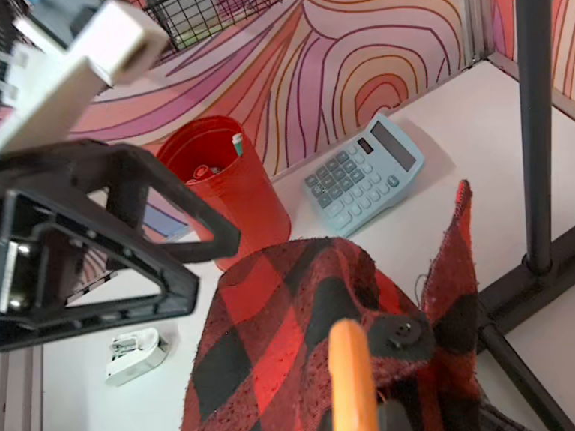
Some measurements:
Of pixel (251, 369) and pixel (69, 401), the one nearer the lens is pixel (251, 369).
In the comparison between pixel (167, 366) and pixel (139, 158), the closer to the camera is pixel (139, 158).
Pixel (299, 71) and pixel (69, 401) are 46 cm apart.
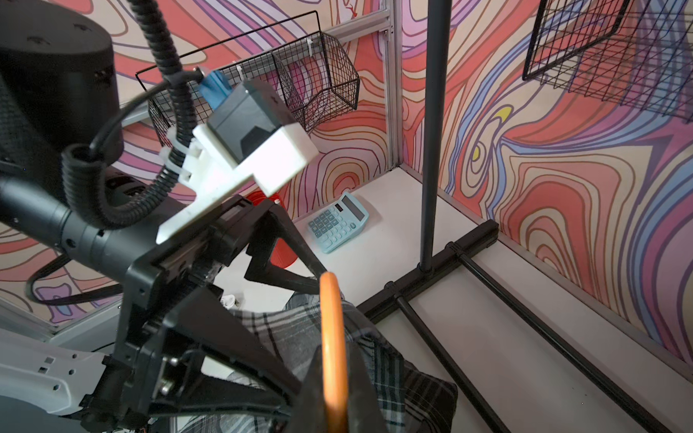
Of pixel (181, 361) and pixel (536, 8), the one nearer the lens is pixel (181, 361).
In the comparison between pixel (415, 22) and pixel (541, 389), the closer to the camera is pixel (541, 389).
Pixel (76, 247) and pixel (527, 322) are 57 cm apart.
